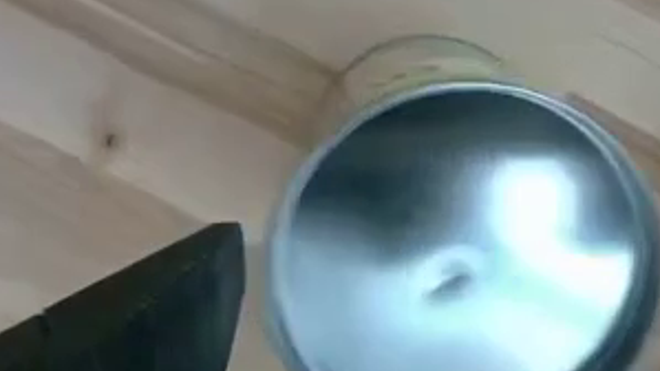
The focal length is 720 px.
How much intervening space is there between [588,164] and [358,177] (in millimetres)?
45

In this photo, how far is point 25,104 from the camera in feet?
0.730

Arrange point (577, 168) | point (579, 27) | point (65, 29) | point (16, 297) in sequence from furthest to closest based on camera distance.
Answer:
point (16, 297) > point (65, 29) > point (579, 27) > point (577, 168)

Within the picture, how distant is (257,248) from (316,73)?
0.057 meters

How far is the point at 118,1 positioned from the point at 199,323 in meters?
0.142

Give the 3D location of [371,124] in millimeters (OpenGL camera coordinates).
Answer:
(8, 12, -137)

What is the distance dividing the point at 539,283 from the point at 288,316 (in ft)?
0.167

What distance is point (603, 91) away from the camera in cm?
19.8

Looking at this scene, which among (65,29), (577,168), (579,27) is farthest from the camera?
(65,29)

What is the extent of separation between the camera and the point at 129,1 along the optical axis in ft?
0.689

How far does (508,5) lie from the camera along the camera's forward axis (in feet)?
0.640

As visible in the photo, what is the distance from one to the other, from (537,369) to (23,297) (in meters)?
0.166

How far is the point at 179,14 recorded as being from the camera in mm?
209

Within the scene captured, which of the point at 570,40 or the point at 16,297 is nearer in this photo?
the point at 570,40

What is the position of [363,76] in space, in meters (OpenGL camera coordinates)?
(0.009, 0.029, -0.188)

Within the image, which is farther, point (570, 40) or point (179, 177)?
point (179, 177)

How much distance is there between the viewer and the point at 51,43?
21.6 cm

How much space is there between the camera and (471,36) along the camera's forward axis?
19.9 centimetres

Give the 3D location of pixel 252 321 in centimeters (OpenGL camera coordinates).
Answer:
(-2.3, -4.2, -23.2)

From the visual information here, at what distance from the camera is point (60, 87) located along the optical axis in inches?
8.65

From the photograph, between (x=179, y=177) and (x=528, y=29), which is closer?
(x=528, y=29)

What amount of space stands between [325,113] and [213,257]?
107 mm

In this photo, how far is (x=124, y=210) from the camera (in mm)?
227
